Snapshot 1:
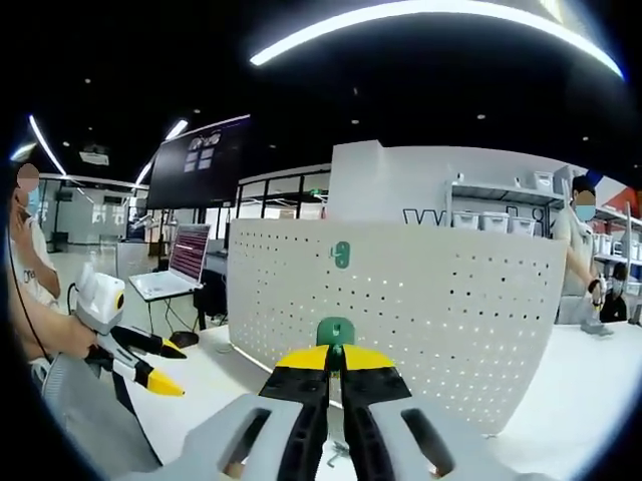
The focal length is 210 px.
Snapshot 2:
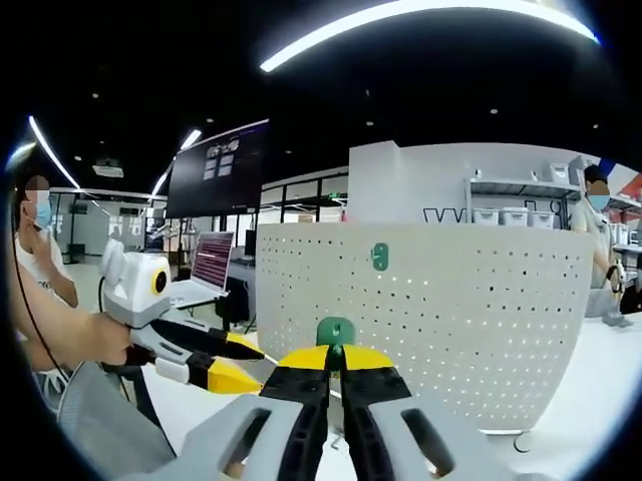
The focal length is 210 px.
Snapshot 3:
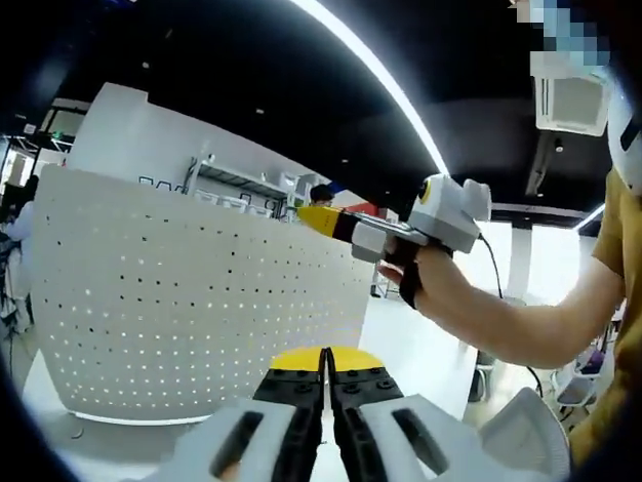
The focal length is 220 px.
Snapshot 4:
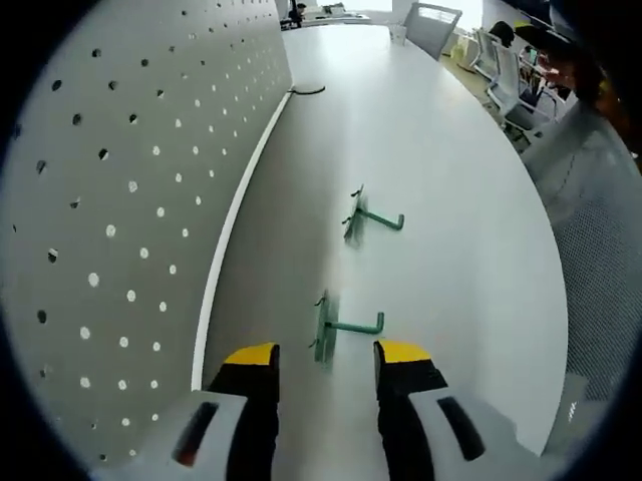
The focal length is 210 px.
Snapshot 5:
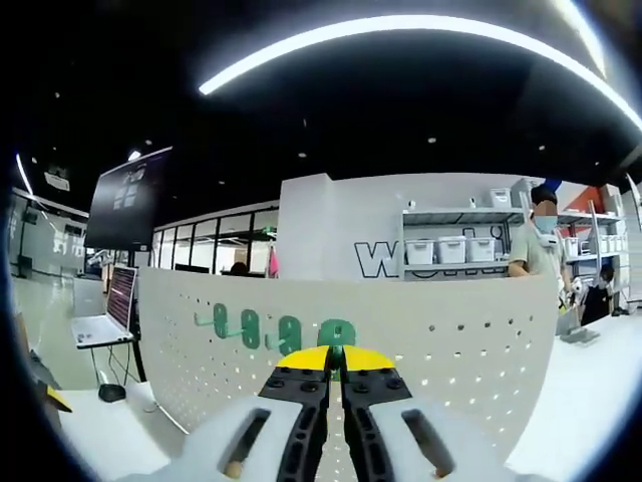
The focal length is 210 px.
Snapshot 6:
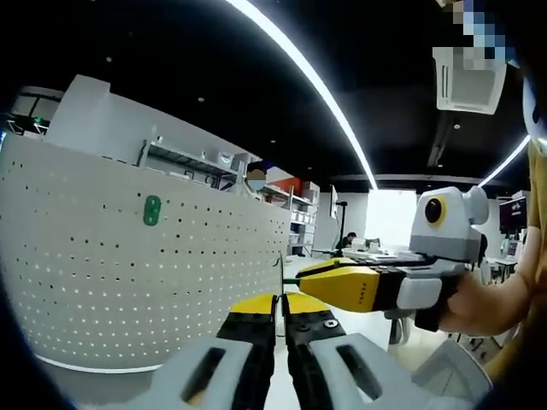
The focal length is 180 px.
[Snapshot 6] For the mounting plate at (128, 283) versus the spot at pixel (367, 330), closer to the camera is the mounting plate at (128, 283).
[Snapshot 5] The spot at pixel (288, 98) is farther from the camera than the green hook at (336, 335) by 1675 mm.
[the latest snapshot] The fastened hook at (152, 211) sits 223 mm from the camera.
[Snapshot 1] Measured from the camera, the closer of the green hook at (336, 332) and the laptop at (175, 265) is the green hook.
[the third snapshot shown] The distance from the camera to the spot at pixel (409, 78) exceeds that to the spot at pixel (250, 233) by 1236 mm.
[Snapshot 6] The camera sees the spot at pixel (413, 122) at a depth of 2040 mm.
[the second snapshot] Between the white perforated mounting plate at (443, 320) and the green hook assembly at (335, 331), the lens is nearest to the green hook assembly.
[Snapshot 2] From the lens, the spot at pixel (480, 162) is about 2153 mm away.
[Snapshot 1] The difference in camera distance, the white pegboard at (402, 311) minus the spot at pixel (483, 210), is -1882 mm.
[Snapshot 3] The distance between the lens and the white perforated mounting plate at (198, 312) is 253 mm.
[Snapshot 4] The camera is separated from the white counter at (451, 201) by 165 mm.
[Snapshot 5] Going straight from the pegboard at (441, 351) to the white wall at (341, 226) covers 2793 mm.
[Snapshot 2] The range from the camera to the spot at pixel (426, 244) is 295 mm.
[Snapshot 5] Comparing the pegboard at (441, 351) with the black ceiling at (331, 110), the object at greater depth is the black ceiling.
